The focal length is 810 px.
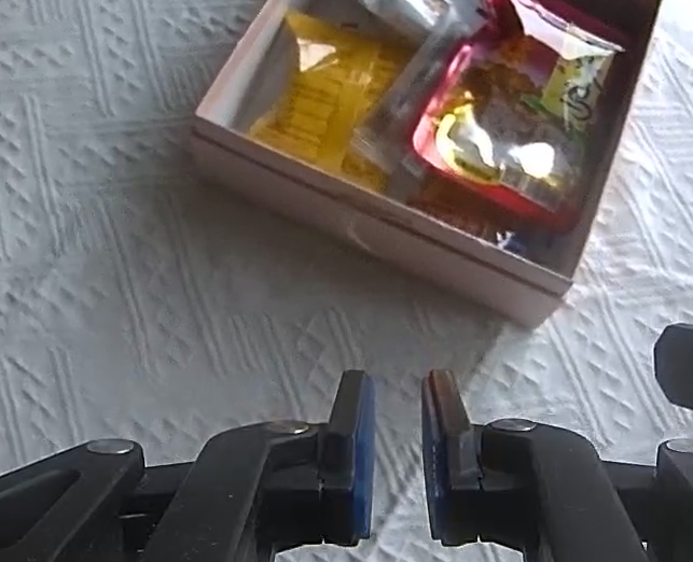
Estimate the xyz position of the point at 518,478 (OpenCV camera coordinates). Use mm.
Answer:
(22, 26, 100)

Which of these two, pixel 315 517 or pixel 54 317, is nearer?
pixel 315 517

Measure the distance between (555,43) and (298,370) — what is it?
8.80 inches

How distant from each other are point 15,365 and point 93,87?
0.17m

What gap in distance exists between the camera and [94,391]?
1.309 ft

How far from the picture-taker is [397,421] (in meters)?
0.40

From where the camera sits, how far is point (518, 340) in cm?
42.0

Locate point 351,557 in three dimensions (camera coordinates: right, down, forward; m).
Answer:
(0.002, 0.136, 0.379)

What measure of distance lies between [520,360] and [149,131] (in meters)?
0.24

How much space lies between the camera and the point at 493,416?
407mm

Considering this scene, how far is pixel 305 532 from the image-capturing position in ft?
0.33

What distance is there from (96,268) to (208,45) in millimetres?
153

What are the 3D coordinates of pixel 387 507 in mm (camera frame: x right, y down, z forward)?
(19, 113, 388)

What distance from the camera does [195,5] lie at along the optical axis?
47.8cm

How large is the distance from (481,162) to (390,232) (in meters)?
0.06

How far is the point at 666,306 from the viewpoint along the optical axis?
43.1 centimetres

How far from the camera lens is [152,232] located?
0.43 meters

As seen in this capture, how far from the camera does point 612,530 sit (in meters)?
0.08

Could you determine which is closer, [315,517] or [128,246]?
[315,517]

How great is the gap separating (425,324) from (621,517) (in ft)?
1.12
